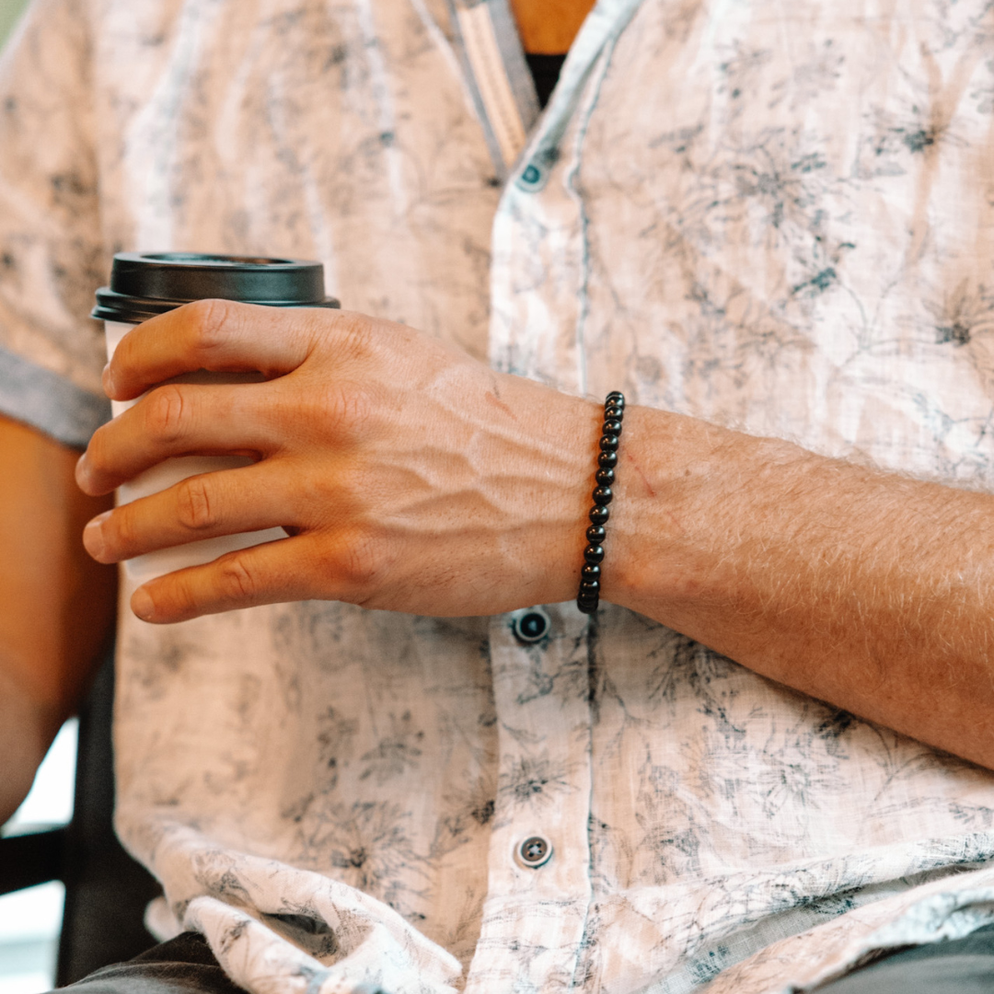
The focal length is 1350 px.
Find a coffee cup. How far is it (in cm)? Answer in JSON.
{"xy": [166, 294], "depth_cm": 41.1}
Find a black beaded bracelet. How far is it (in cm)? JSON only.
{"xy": [600, 503], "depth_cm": 44.5}
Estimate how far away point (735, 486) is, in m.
0.451
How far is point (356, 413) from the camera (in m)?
0.420
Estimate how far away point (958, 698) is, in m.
0.428
